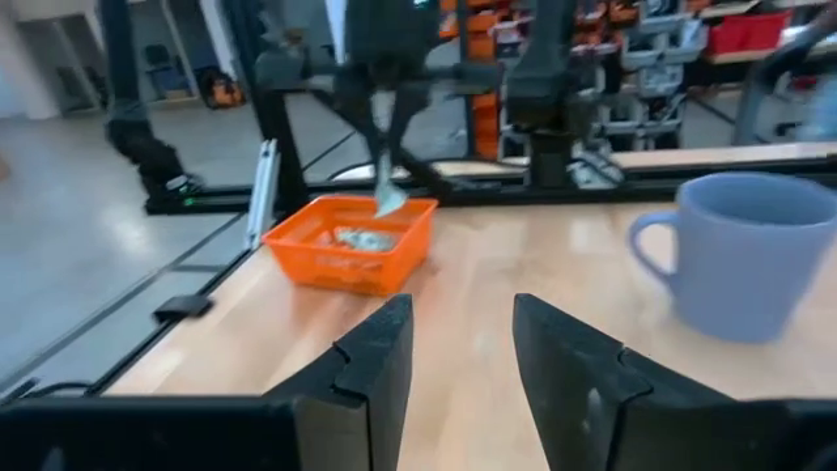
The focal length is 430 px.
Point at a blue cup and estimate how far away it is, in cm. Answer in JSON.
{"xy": [742, 272], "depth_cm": 26.8}
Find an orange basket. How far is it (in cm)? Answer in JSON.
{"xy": [321, 263], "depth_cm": 40.6}
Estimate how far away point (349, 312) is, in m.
0.391
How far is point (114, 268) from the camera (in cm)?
236.9
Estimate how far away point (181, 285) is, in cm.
206.2
